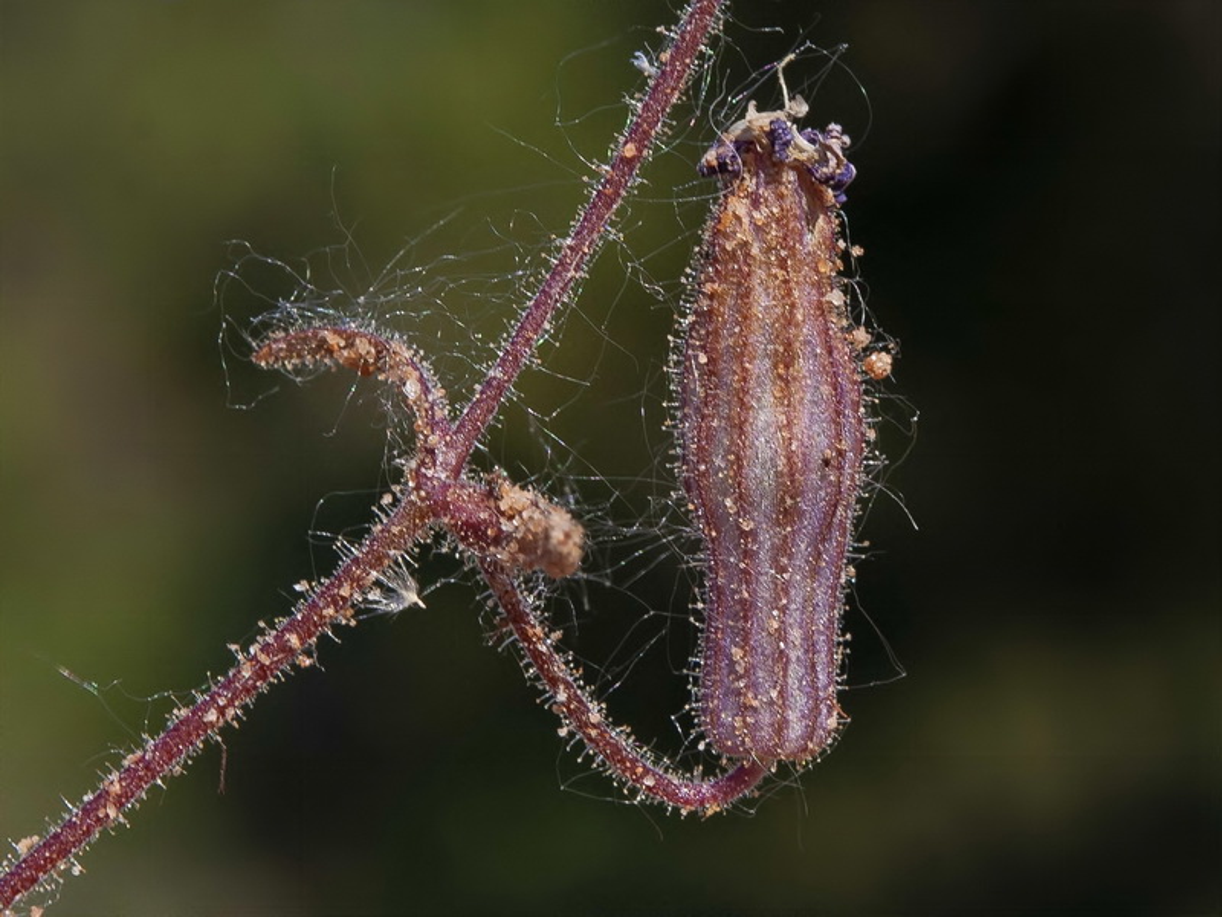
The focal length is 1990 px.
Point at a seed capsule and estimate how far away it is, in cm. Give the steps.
Position in the image: (770, 437)
Edge pixels: (770, 758), (775, 112)
Span in the image = √((775 − 770)² + (758 − 112)²) = 646 px
Actual span ≈ 1.3 cm
Depth = focal length × actual span / span in the image = 1990 × 1.3 / 646 = 4.0 cm
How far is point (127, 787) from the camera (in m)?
0.038
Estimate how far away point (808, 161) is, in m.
0.040
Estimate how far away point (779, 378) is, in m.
0.040
